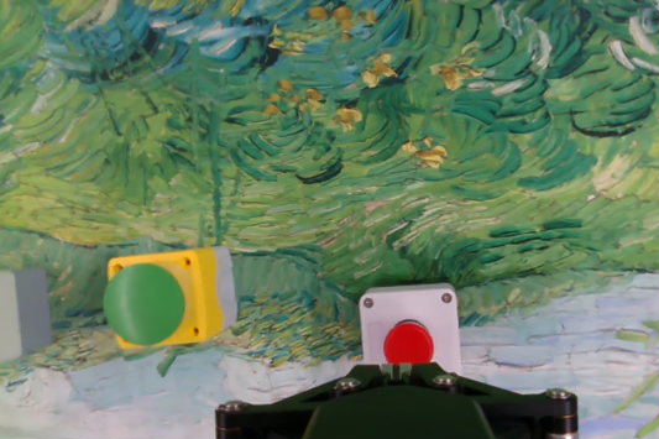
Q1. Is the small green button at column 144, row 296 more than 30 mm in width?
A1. yes

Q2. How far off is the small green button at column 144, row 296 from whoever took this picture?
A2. about 410 mm

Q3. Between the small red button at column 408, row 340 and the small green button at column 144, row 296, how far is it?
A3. about 197 mm

